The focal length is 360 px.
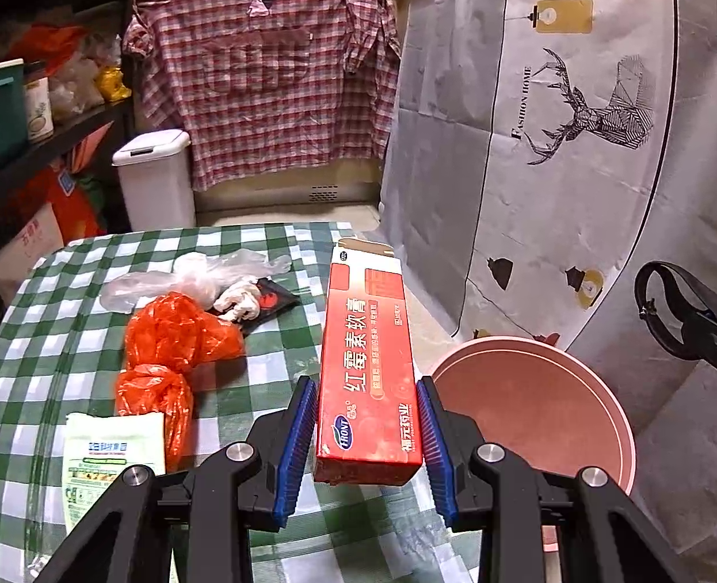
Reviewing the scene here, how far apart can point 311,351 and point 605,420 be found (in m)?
0.339

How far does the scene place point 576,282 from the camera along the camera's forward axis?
447 millimetres

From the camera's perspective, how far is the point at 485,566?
0.048 meters

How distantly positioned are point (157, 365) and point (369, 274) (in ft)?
0.568

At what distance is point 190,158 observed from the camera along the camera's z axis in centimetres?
89.9

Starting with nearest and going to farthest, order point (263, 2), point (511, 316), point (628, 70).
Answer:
point (628, 70) → point (511, 316) → point (263, 2)

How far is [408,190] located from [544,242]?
0.514 metres

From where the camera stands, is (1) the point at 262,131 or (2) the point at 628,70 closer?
(2) the point at 628,70

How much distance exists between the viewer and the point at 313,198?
4.129 ft

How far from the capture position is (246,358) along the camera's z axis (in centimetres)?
29.3

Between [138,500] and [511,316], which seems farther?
[511,316]

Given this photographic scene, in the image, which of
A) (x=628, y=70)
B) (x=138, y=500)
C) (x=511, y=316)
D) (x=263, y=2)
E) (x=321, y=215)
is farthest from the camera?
(x=321, y=215)

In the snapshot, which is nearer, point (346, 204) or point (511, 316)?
point (511, 316)

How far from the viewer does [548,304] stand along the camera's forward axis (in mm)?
507

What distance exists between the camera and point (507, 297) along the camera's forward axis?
59.3 centimetres

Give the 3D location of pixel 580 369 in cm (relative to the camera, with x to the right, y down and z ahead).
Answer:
(26.3, 9.2, 35.4)

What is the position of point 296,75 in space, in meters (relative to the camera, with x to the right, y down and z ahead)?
(-0.191, -0.648, 0.912)

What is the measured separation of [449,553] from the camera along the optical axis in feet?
0.565

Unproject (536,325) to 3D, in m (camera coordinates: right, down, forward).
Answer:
(0.296, 0.056, 0.538)

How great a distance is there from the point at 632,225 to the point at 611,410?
0.227m

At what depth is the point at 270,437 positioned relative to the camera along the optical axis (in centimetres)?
8.6

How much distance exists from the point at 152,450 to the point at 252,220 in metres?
1.066

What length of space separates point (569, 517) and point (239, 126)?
1125 mm
